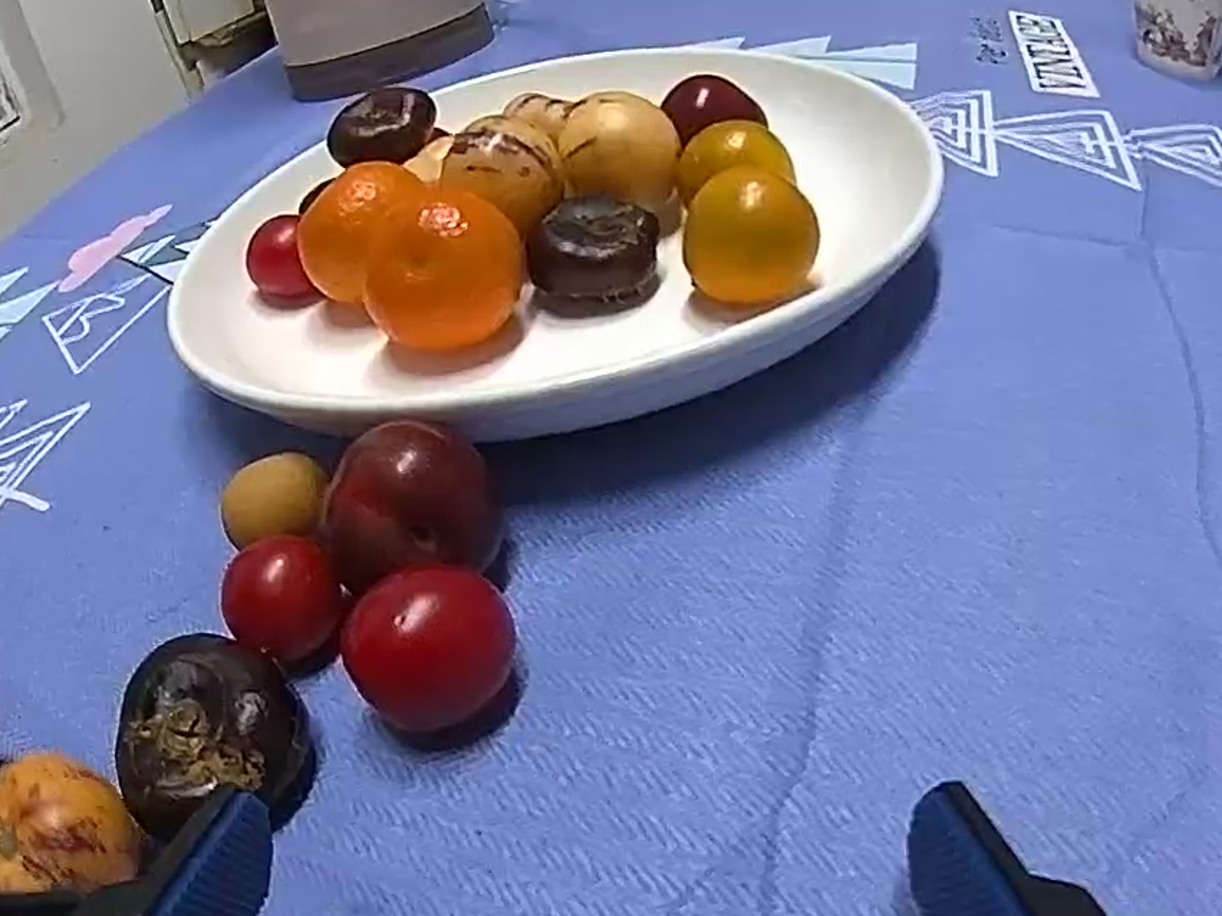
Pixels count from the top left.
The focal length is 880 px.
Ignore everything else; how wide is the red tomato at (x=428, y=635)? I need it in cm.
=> 3.1
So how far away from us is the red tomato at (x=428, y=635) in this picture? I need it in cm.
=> 15.8
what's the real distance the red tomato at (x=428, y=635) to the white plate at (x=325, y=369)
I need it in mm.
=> 138
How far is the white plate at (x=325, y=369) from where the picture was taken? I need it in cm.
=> 26.2
